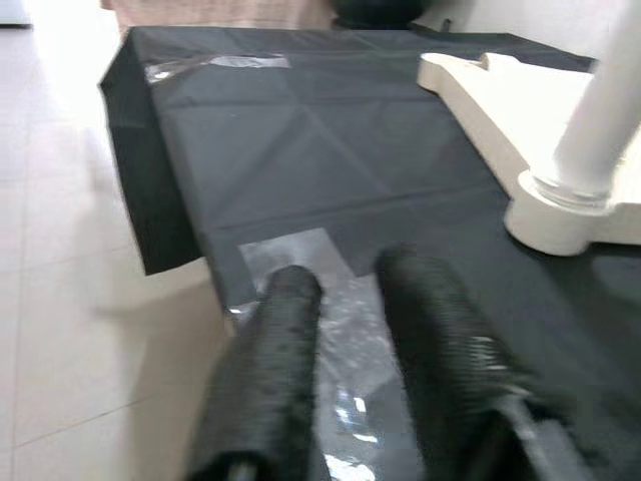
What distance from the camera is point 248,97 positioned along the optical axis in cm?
43.5

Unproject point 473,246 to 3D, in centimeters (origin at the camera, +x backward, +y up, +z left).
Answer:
(-27.4, -0.4, -9.9)

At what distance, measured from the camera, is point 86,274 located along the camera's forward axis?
1028 mm

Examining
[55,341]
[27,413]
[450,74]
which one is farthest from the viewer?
[55,341]

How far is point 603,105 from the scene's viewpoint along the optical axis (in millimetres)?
219

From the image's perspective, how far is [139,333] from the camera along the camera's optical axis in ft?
2.987

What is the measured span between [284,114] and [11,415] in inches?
31.41

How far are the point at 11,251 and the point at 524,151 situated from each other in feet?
4.060

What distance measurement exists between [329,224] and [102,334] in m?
0.829

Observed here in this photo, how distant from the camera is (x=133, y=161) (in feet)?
2.271

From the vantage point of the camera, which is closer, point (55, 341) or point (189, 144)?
point (189, 144)

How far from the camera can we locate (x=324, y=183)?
31.7cm

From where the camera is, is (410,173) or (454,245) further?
(410,173)

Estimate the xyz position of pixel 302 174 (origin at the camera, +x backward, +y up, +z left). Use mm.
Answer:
(-324, 52, 18)

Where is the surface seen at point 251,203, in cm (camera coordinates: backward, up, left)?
(-28.6, 2.5, 5.2)

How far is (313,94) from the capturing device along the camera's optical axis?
1.507 feet

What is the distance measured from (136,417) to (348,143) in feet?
2.324

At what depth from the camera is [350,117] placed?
0.419 meters

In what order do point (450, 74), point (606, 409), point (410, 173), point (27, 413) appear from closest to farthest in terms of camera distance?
point (606, 409)
point (410, 173)
point (450, 74)
point (27, 413)

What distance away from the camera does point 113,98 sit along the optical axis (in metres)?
0.639

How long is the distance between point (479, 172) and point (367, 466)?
274 millimetres

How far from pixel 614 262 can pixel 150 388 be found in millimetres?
830

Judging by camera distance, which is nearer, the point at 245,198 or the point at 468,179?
the point at 245,198
